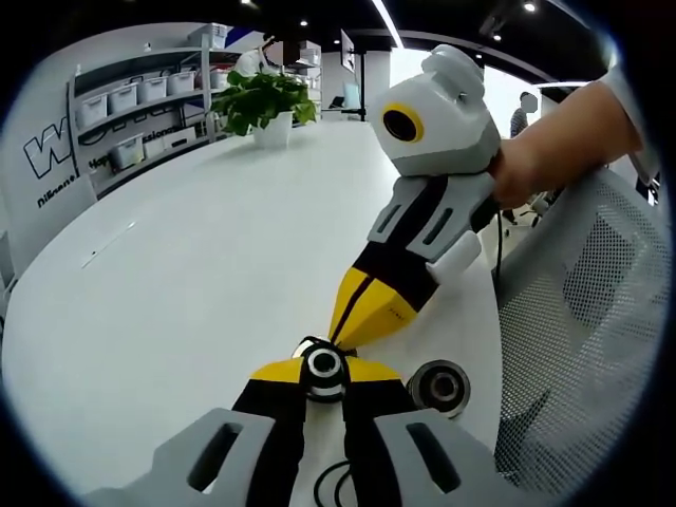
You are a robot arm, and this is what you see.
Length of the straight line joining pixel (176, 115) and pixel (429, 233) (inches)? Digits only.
120.4
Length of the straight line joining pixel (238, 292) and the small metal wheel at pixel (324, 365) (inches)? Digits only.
4.4
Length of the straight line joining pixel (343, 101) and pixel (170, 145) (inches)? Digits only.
70.5
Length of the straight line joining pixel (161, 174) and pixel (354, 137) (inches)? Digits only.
30.4
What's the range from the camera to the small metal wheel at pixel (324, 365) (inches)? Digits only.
4.9
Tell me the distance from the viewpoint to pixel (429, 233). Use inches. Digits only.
4.4
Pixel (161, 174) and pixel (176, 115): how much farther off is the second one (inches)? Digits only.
46.9
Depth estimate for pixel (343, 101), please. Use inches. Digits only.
64.8
